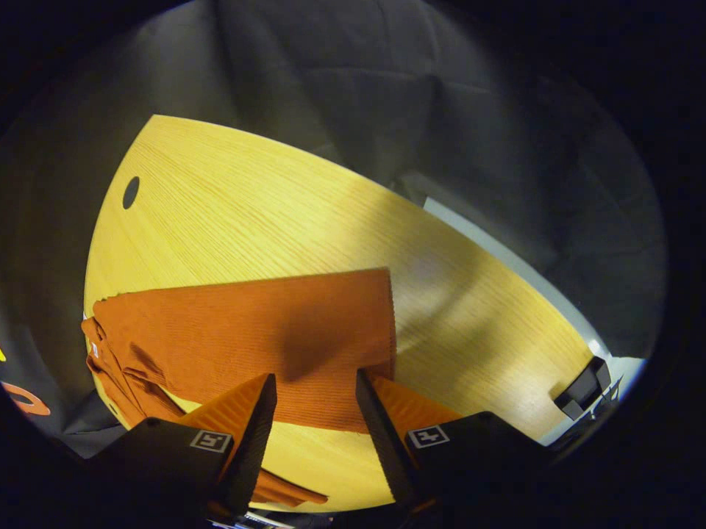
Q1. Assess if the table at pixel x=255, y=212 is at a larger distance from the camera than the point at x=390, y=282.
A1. Yes.

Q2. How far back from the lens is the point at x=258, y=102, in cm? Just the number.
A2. 41.3

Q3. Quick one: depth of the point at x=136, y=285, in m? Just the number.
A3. 0.192

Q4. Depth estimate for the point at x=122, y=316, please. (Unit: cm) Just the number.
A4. 20.0

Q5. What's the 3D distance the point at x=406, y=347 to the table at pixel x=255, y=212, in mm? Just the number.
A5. 140

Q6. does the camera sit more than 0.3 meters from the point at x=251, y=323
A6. No.

